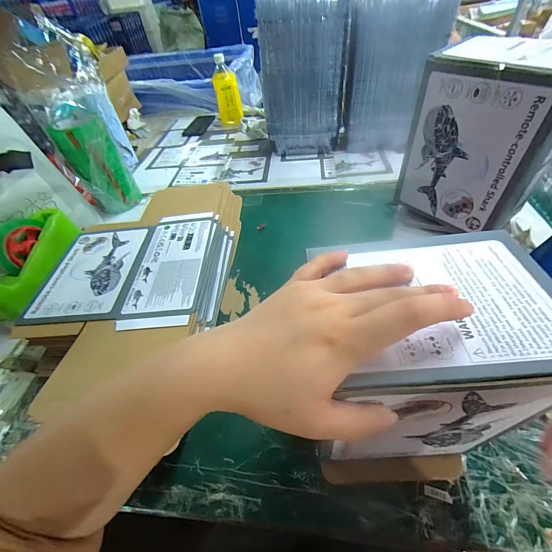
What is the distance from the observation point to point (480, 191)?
1.181 feet

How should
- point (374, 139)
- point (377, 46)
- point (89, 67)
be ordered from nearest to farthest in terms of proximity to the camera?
point (89, 67)
point (377, 46)
point (374, 139)

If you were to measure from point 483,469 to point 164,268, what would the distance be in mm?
458

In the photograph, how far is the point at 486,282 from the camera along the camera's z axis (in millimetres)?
177

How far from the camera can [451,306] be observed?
138 mm

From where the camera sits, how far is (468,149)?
345 millimetres

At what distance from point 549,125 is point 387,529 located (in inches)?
16.59

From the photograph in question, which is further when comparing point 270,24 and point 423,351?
point 270,24

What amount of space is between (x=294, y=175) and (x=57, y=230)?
527mm

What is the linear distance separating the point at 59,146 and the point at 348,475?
751mm

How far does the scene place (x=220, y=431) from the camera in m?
0.34

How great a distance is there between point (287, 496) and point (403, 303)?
0.871 feet

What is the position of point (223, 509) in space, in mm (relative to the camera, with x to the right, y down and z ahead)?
(-53, 238, 284)

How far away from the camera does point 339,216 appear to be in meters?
0.60

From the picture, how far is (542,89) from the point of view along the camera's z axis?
0.27 metres

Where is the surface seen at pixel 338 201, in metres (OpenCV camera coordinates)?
(0.141, -0.170, 0.634)

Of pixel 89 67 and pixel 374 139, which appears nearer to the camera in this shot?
pixel 89 67

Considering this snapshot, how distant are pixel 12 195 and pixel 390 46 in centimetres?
77.5

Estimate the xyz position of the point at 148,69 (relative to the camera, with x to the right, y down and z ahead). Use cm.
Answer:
(-68.0, -110.4, 149.5)

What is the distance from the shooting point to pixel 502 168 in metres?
0.33

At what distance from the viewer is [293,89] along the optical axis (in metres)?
0.67

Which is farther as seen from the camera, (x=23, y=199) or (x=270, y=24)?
(x=270, y=24)

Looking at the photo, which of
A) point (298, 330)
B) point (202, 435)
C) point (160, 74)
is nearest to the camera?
point (298, 330)
